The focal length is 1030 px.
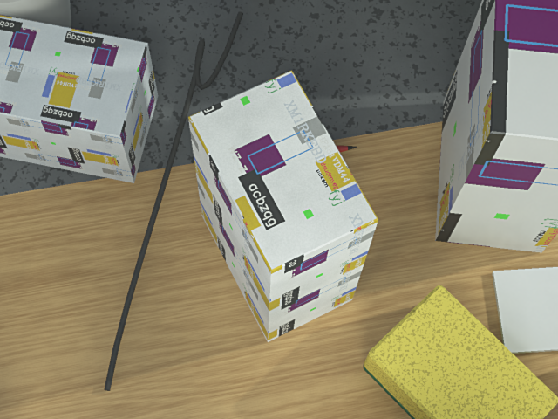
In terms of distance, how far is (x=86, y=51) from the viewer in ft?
2.098

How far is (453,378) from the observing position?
608mm

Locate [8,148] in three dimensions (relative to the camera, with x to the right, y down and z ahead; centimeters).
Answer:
(-17.8, -4.0, 67.6)

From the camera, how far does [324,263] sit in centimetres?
54.7

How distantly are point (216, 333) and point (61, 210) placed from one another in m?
0.133

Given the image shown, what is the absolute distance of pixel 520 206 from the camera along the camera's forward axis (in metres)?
0.607

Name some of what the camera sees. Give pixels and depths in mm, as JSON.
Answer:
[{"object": "sponge", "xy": [454, 367], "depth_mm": 610}]

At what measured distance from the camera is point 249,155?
20.92 inches

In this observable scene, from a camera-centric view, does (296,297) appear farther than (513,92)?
Yes

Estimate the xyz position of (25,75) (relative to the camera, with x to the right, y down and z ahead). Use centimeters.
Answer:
(-15.6, -8.2, 63.3)

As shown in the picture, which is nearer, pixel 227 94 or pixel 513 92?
pixel 513 92

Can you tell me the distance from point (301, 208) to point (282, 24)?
0.251 meters

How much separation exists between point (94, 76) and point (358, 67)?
0.193 m

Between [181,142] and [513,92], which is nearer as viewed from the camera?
[513,92]

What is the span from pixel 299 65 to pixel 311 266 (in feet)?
0.743

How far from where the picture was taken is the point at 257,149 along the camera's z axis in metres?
0.533

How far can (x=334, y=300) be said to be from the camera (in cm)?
63.9

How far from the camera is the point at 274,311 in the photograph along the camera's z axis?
1.925 feet
